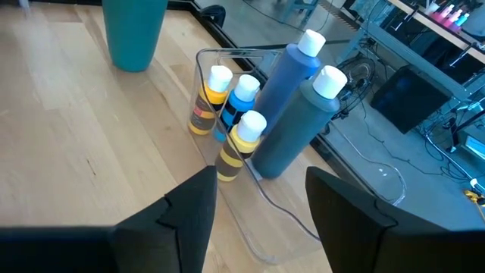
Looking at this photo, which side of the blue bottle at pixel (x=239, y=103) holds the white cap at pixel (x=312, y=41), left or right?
right
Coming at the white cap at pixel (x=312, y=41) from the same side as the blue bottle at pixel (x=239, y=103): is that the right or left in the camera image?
left
